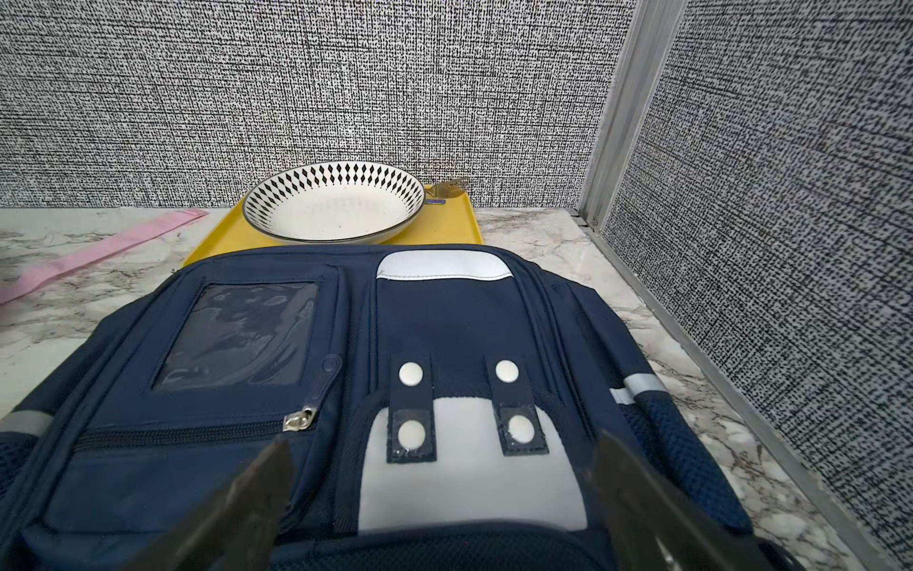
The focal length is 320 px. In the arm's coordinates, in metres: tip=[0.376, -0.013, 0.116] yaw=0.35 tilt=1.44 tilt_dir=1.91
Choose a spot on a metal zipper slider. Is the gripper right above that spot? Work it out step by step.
Metal zipper slider: at (296, 421)
Where the gripper would land: (442, 548)
Offset right in the picture ≈ -0.076 m
Offset up in the picture ≈ 0.047 m
Picture right, in the arm's axes = (cos(yaw), sin(yaw)) = (cos(0.35), sin(0.35)) = (0.939, 0.343)
Picture up, in the arm's axes = (-sin(yaw), cos(yaw)) = (-0.343, 0.939)
Move = offset right × picture right + offset up × picture up = -0.076 × (0.939, 0.343) + 0.047 × (-0.343, 0.939) = (-0.087, 0.018) m
New position = tip + move = (0.376, -0.013) + (-0.087, 0.018) = (0.289, 0.005) m
Length of the move = √((-0.087)² + 0.018²) = 0.089 m
Lined up (within 0.02 m)? 0.089 ≥ 0.02, so no
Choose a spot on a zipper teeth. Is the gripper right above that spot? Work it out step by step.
Zipper teeth: at (102, 438)
Where the gripper would land: (442, 548)
Offset right in the picture ≈ -0.168 m
Offset up in the picture ≈ 0.037 m
Picture right, in the arm's axes = (cos(yaw), sin(yaw)) = (cos(0.35), sin(0.35)) = (0.939, 0.343)
Picture up, in the arm's axes = (-sin(yaw), cos(yaw)) = (-0.343, 0.939)
Move = offset right × picture right + offset up × picture up = -0.168 × (0.939, 0.343) + 0.037 × (-0.343, 0.939) = (-0.170, -0.023) m
New position = tip + move = (0.376, -0.013) + (-0.170, -0.023) = (0.206, -0.036) m
Length of the move = √((-0.170)² + (-0.023)²) = 0.172 m
Lined up (within 0.02 m)? 0.172 ≥ 0.02, so no
